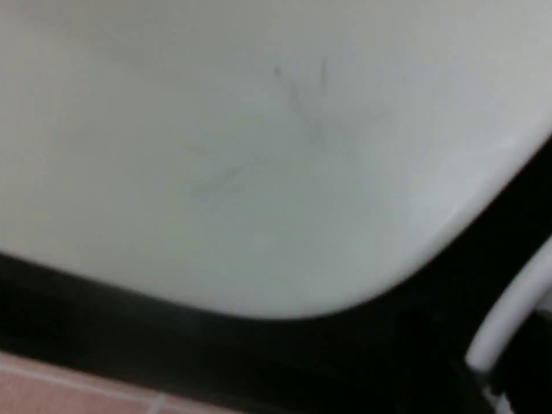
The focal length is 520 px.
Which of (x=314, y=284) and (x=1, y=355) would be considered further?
(x=1, y=355)

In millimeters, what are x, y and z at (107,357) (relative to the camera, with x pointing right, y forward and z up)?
(-42, 131, -38)

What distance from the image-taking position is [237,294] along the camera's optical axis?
0.313ft

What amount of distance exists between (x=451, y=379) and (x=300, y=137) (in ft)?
0.157

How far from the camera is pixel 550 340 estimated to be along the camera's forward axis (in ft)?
0.312

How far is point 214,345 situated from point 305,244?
0.195 feet

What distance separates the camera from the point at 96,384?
0.155m

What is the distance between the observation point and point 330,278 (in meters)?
0.095

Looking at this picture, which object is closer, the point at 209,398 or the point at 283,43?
the point at 283,43

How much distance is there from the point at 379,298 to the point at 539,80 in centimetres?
6.9

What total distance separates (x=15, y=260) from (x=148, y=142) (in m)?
0.052

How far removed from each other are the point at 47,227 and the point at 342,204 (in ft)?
0.170

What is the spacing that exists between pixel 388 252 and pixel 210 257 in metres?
0.032

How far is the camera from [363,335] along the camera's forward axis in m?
0.139

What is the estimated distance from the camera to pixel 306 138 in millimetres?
92

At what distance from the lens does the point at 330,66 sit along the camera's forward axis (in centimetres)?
8.7

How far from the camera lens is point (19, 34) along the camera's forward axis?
8.3 cm

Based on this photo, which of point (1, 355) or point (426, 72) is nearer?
point (426, 72)

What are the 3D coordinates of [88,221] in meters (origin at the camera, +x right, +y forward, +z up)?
(-0.033, 0.093, -0.003)

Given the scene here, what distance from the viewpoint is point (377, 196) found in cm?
9.1

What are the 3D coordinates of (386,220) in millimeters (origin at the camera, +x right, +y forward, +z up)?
(19, 90, -2)
